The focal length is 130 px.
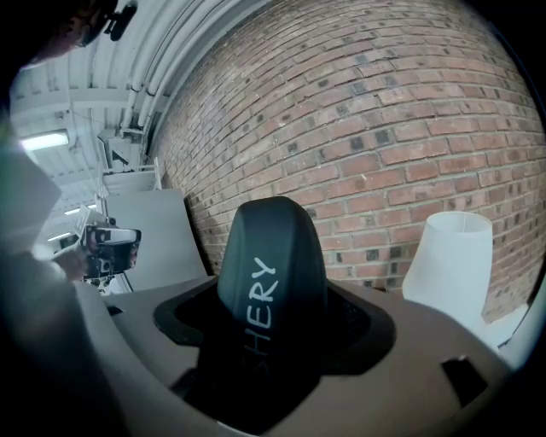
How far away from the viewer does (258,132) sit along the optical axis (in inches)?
18.79

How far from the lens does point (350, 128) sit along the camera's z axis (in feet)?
1.034

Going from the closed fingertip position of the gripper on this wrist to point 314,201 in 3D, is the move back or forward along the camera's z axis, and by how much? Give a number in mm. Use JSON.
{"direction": "forward", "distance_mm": 319}

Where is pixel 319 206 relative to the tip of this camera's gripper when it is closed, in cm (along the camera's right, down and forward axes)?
(16.2, -8.1, 31.5)

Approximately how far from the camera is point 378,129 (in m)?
0.273

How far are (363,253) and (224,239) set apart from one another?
0.701 metres

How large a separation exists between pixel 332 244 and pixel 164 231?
0.928 metres

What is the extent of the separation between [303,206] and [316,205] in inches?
2.01

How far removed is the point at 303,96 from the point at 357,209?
431 millimetres

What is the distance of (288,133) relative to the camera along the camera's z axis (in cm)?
41.7

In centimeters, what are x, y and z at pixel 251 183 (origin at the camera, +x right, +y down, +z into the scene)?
(-9.8, -13.7, 54.9)

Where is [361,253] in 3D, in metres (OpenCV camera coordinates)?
(0.295, 0.131, 0.376)

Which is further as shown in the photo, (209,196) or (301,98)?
(209,196)

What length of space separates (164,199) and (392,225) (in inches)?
45.36

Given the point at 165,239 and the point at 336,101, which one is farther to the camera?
the point at 165,239

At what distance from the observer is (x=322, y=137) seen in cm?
36.6

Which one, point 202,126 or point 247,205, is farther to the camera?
point 202,126

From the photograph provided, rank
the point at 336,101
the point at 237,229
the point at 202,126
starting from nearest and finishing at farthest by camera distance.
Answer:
the point at 237,229 < the point at 336,101 < the point at 202,126

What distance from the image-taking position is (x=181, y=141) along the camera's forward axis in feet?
2.726

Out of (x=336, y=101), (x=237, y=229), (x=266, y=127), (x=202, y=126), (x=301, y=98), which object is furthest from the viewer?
(x=202, y=126)

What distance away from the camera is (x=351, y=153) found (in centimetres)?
33.3

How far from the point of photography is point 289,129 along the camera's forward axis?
1.349 feet

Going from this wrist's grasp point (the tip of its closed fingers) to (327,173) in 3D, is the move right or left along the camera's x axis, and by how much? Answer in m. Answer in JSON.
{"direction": "right", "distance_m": 0.178}

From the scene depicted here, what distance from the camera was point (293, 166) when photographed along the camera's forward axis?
43.7 centimetres

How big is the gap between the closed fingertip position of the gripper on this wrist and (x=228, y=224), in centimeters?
63.6

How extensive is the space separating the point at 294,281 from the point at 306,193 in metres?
0.400

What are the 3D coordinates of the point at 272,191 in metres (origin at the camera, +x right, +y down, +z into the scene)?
(-0.005, -0.093, 0.503)
